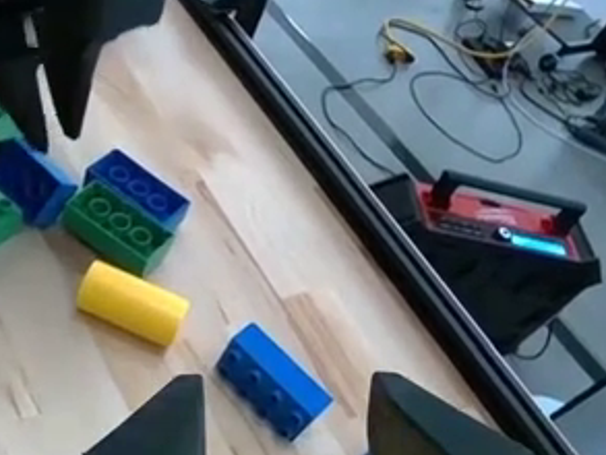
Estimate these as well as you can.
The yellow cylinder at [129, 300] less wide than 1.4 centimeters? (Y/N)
N.

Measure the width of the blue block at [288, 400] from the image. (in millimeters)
35 millimeters.

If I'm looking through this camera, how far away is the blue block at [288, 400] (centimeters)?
37.0 centimeters.

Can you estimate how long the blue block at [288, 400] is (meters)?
0.061 meters.

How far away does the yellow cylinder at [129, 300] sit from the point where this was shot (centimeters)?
38.1 centimeters.

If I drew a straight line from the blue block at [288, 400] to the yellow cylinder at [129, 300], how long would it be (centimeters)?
10.5 centimeters.

